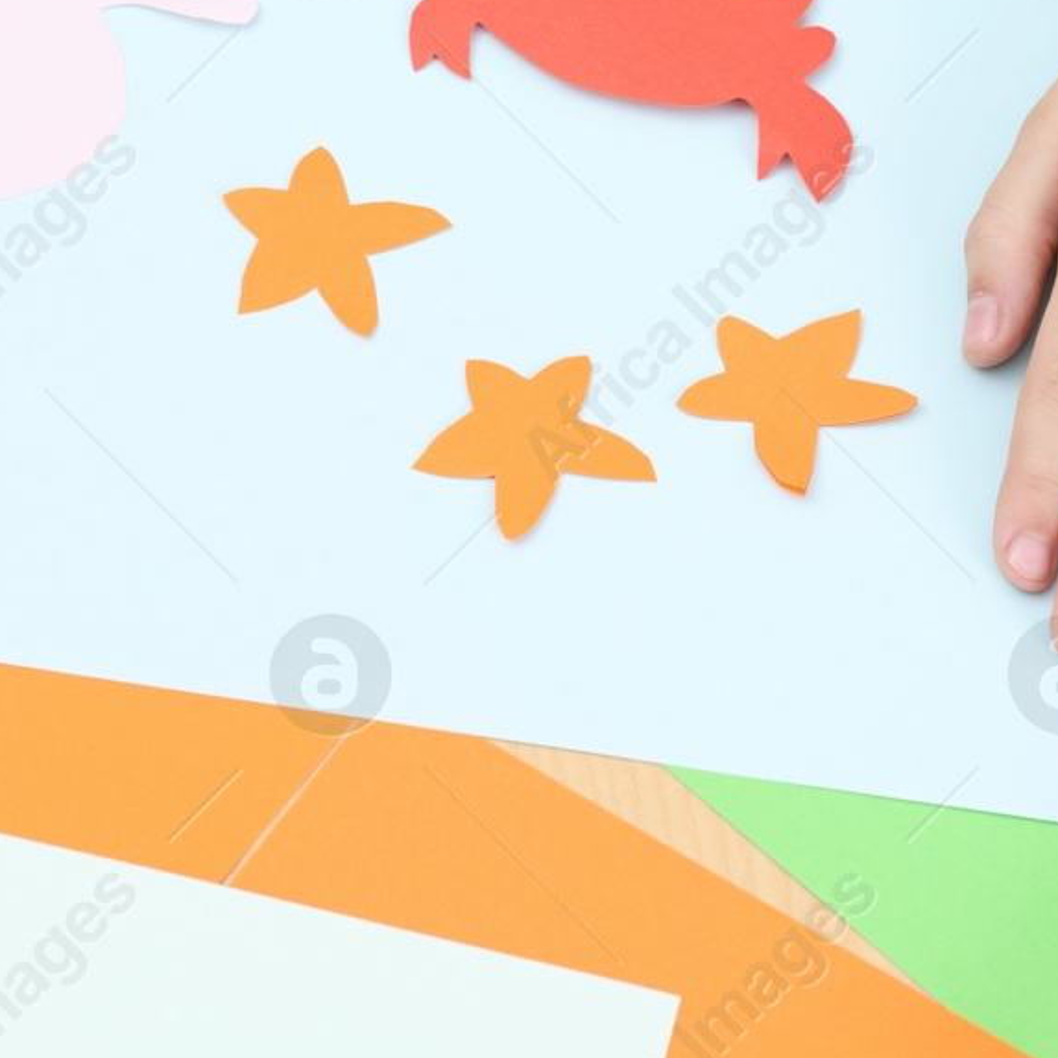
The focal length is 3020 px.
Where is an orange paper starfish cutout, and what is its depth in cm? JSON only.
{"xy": [791, 390], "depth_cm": 56.3}
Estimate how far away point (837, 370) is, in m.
0.567
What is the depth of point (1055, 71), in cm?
60.4
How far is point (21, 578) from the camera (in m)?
0.534
